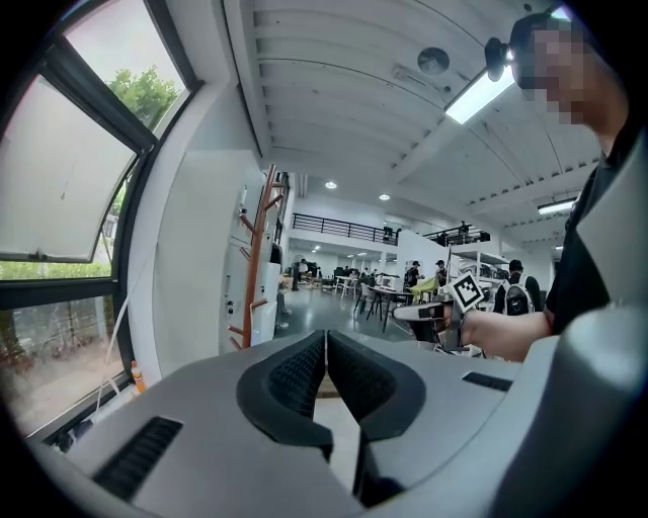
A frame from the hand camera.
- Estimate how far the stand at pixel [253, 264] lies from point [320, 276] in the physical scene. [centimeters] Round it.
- I get 448 centimetres.
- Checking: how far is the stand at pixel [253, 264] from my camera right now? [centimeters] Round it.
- Roughly 56 centimetres.
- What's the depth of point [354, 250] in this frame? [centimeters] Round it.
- About 515 centimetres from the camera.
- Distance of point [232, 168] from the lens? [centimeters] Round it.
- Looks like 63 centimetres.
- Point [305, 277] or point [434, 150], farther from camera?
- I'd go with point [305, 277].
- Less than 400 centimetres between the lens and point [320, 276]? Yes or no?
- no
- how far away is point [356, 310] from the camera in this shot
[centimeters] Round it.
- I'd say 378 centimetres.
